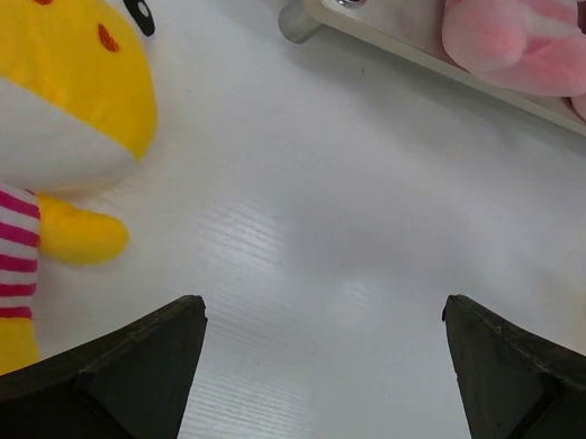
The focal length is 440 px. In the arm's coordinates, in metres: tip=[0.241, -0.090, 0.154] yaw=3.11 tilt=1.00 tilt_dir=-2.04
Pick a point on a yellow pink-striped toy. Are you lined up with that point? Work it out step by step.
Yellow pink-striped toy: at (46, 126)
Spot straight below the gripper: (203, 278)
Error right in the picture ≈ -0.079 m
Error up in the picture ≈ 0.066 m
Picture right, in the arm's axes = (cos(yaw), sin(yaw)) = (cos(3.11), sin(3.11)) = (-1.000, 0.032)
Picture up, in the arm's axes = (-sin(yaw), cos(yaw)) = (-0.032, -1.000)
Move = error right * picture right + error up * picture up = -0.079 * (-1.000, 0.032) + 0.066 * (-0.032, -1.000) = (0.077, -0.069) m
New position = tip + move = (0.241, -0.090) + (0.077, -0.069) = (0.318, -0.159) m
Distance to move = sqrt(0.077^2 + (-0.069)^2) = 0.103 m
Lined up (within 0.02 m)? 0.103 >= 0.02, so no
